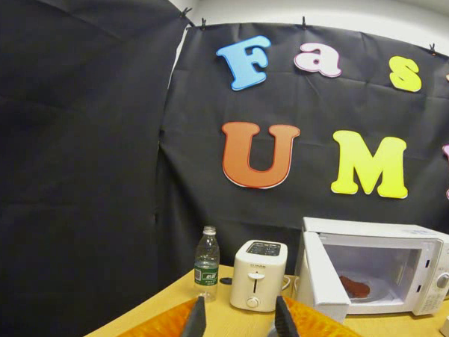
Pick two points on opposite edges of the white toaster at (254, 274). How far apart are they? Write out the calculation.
True size ≈ 11.6 cm
Edges: (233, 272), (284, 278)
Size in the image = √((284 − 233)² + (278 − 272)²) = 51 px
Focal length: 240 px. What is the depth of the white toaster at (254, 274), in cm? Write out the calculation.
Distance from the camera = focal length × true size / size in the image = 240 × 11.6 / 51 = 54.6 cm
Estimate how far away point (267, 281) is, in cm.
49.9
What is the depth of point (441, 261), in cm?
39.1
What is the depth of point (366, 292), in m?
0.498
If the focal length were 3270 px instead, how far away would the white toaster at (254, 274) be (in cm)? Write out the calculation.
Distance from the camera = focal length × true size / size in the image = 3270 × 11.6 / 51 = 743.8 cm
